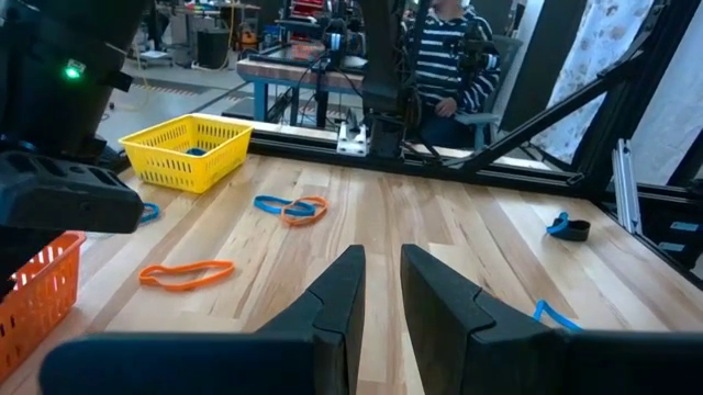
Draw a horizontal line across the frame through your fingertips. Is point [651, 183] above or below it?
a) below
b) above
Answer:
b) above
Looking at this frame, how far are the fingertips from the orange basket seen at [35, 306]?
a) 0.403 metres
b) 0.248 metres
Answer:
b) 0.248 metres
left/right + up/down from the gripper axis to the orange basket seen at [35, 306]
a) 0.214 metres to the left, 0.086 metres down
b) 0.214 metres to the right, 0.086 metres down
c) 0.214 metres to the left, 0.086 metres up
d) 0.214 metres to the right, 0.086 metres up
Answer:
a) 0.214 metres to the left, 0.086 metres down
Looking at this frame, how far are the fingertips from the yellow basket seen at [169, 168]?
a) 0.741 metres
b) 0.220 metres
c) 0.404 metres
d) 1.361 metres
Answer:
c) 0.404 metres
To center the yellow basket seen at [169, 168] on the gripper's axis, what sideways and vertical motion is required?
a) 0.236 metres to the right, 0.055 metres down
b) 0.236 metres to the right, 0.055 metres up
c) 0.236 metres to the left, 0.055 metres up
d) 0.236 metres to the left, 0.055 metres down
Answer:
d) 0.236 metres to the left, 0.055 metres down
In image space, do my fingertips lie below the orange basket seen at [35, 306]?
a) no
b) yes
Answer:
a) no
